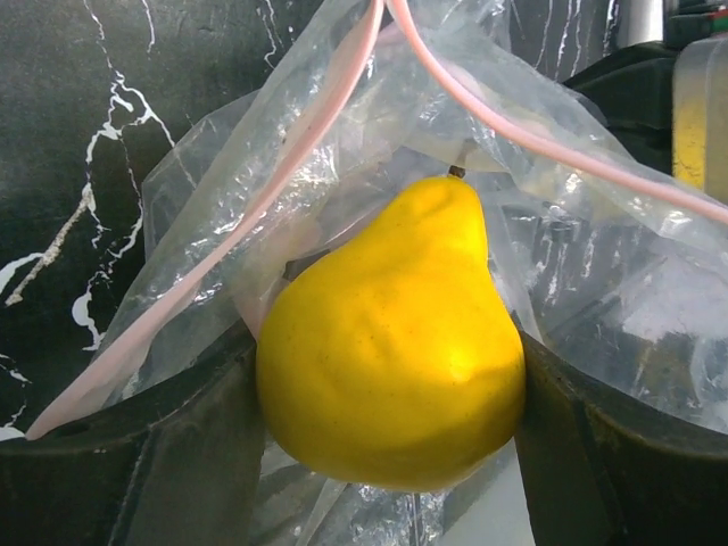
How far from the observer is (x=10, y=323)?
5.28 inches

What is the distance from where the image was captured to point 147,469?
0.226 feet

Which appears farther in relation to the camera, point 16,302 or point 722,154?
point 16,302

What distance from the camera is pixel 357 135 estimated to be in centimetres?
17.7

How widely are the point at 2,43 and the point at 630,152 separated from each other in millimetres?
191

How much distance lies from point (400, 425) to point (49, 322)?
10.3 cm

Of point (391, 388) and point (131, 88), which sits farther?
point (131, 88)

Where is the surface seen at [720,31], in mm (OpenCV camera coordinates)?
(109, -74, 141)

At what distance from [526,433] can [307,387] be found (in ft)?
0.170

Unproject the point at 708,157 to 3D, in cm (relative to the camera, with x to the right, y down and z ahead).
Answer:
(8.6, -2.9, 11.6)

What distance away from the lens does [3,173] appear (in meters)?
0.124

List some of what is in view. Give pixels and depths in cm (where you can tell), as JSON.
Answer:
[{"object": "yellow fake fruit", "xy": [397, 319], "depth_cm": 10.9}, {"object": "zip-top bag", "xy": [653, 296]}]

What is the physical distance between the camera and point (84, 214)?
13.9 centimetres

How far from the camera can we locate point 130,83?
0.138m

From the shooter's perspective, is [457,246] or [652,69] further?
[652,69]

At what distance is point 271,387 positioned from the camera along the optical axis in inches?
4.48

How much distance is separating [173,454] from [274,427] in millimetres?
41

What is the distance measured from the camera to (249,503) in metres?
0.115
